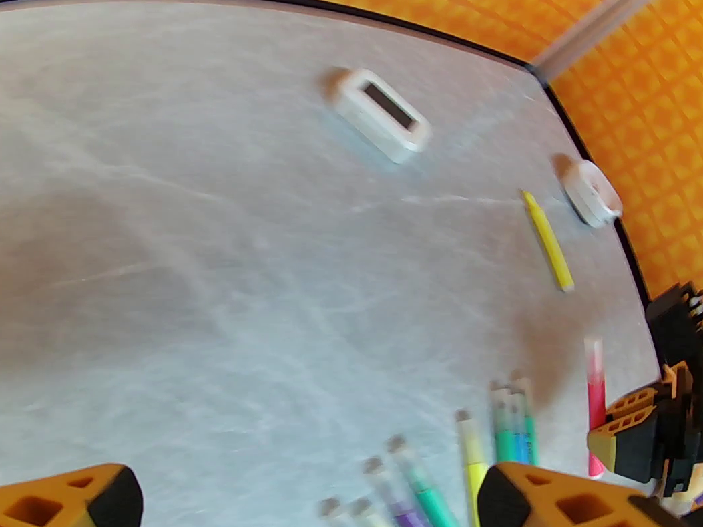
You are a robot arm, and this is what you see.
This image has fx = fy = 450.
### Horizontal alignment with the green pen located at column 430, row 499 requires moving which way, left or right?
right

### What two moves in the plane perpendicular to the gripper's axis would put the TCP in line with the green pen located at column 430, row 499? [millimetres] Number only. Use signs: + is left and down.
[-97, 178]

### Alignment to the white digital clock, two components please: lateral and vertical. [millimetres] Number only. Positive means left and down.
[-74, -42]

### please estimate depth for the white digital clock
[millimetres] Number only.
360

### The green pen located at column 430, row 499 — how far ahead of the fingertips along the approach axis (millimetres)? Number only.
96

